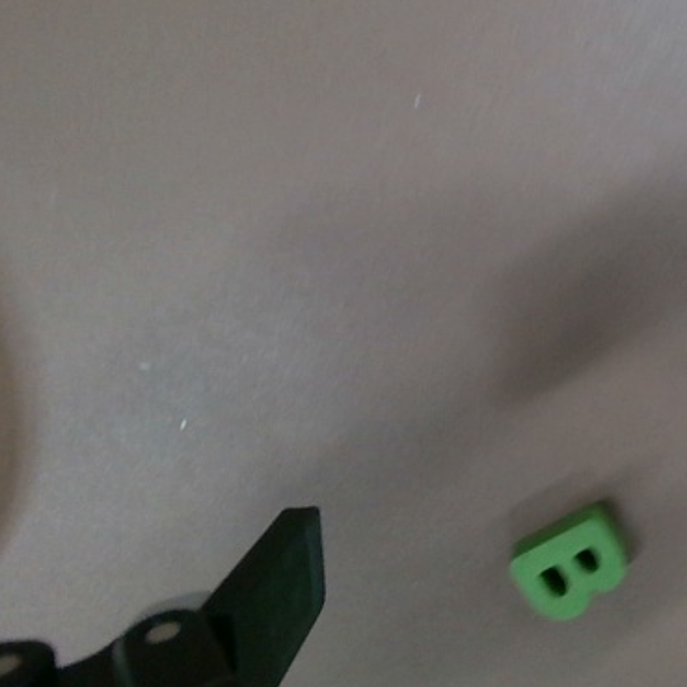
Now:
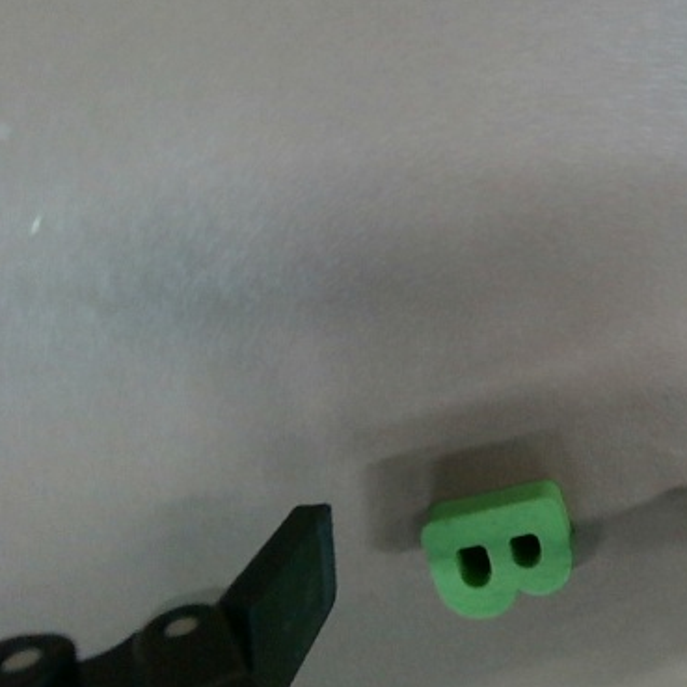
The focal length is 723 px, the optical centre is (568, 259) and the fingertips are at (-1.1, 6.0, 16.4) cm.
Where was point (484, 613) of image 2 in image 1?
[571, 614]
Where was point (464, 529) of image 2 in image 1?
[539, 557]
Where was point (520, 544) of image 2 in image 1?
[583, 557]
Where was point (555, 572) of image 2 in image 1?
[613, 572]
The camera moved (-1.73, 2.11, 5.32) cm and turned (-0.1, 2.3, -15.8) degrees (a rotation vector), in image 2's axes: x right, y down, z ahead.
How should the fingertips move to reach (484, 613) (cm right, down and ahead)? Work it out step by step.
Same point in image 1: (571, 614)
Lens distortion: small
With the camera's turn undone = (571, 614) rotated by (0.1, -2.3, 15.8) degrees = (445, 597)
Shift in x = 445 − 484 = -39 px
Pixels from centre = 445 − 568 = -123 px
Depth = (focal length × move right − pixels from centre × move ahead) / shift = (723 × (-1.73) − (-123) × 5.32) / (-39) = (-1250.79 − (-654.36)) / (-39) = -596.43 / (-39) = 15.3 cm
Right of the camera = (x − centre x) × depth / focal length = (484 − 568) × 15.3 / 723 = -1.8 cm
Down from the camera = (y − centre y) × depth / focal length = (613 − 259) × 15.3 / 723 = 7.5 cm
Offset = (right, down, depth) − fingertips = (-1.8, 7.5, 15.3) − (-1.1, 6.0, 16.4) = (-0.7, 1.5, -1.1) cm
Between the fingers? maybe
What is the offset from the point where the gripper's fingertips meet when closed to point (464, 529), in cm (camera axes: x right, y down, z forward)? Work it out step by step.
Same point in image 1: (539, 557)
Lens distortion: small
With the camera's turn undone = (539, 557) rotated by (0.1, -2.3, 15.8) degrees = (430, 534)
Shift in x = 430 − 464 = -34 px
Pixels from centre = 430 − 568 = -138 px
Depth = (focal length × move right − pixels from centre × move ahead) / shift = (723 × (-1.73) − (-138) × 5.32) / (-34) = (-1250.79 − (-734.16)) / (-34) = -516.63 / (-34) = 15.2 cm
Right of the camera = (x − centre x) × depth / focal length = (464 − 568) × 15.2 / 723 = -2.2 cm
Down from the camera = (y − centre y) × depth / focal length = (529 − 259) × 15.2 / 723 = 5.7 cm
Offset = (right, down, depth) − fingertips = (-2.2, 5.7, 15.2) − (-1.1, 6.0, 16.4) = (-1.1, -0.3, -1.2) cm
Between the fingers? yes
